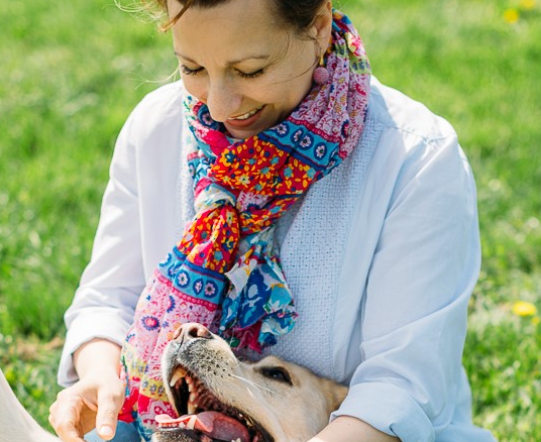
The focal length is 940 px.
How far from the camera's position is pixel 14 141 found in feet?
16.2

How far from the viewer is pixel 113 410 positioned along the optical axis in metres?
2.56

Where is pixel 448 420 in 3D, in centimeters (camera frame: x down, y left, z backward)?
(56, -50, -261)

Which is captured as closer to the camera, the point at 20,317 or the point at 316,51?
the point at 316,51

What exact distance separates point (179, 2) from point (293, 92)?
38 cm

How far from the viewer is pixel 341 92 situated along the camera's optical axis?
253 centimetres

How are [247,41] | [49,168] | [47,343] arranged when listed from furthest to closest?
[49,168] > [47,343] > [247,41]

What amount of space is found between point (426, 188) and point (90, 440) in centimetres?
126

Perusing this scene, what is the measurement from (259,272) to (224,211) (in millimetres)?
197

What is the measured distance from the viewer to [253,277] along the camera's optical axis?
257cm

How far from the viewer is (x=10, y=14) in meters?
6.36

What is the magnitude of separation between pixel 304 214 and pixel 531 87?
3239 mm

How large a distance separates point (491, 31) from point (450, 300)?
390cm

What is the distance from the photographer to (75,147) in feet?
16.0

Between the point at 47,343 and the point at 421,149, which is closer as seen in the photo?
the point at 421,149

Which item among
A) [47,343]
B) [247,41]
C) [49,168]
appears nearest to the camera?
[247,41]

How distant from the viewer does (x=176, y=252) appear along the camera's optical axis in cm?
266

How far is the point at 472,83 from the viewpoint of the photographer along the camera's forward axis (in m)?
5.47

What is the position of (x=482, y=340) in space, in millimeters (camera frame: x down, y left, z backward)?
(470, -836, -3649)

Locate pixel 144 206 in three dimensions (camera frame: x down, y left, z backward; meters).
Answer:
(-0.04, 0.38, -2.84)

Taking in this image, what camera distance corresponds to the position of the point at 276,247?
2656 mm

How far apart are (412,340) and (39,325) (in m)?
1.83
